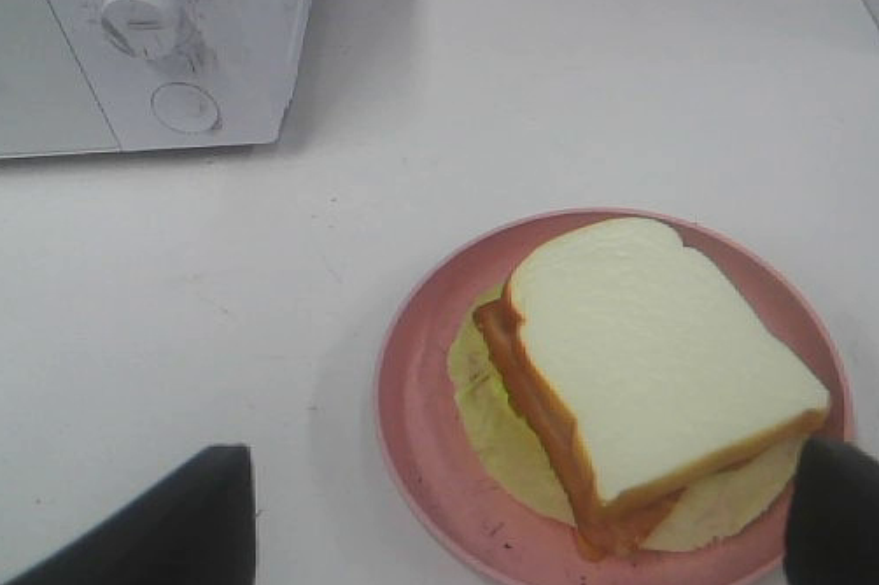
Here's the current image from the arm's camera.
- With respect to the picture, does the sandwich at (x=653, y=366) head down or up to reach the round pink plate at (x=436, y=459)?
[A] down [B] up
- [A] down
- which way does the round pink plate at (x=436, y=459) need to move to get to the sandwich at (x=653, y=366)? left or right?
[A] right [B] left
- [A] right
